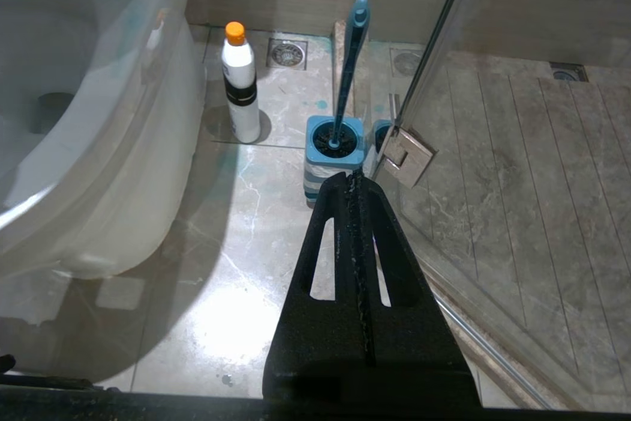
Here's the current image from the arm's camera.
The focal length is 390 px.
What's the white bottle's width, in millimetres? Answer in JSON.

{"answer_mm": 51}

